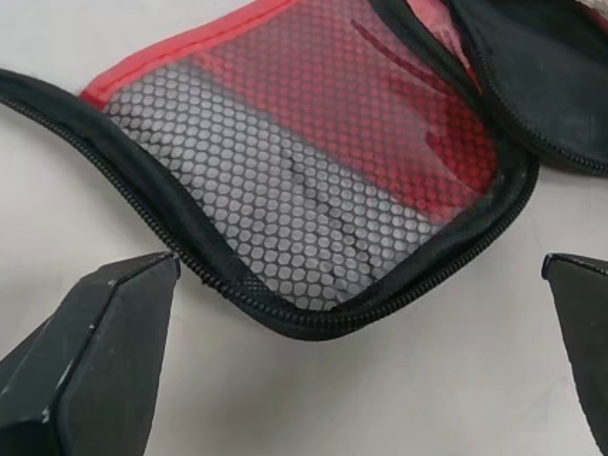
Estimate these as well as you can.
Distance, point (39, 451) to the opened case at (290, 151)?
A: 32.3 cm
B: 11.3 cm
C: 19.1 cm
Answer: B
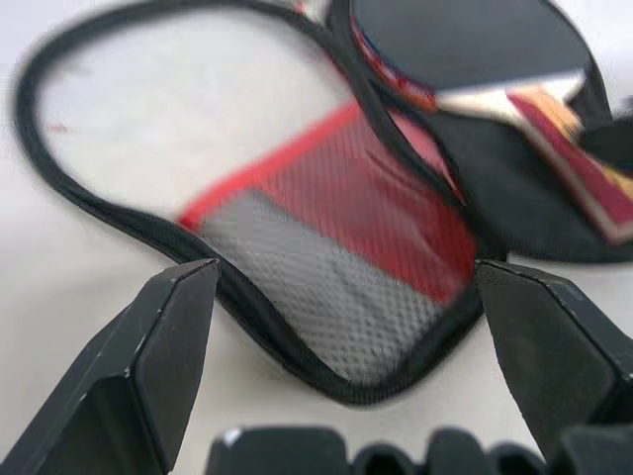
Distance, point (189, 139) to point (405, 120)?
A: 6.7 cm
B: 23.5 cm
C: 12.5 cm
D: 3.5 cm
Answer: C
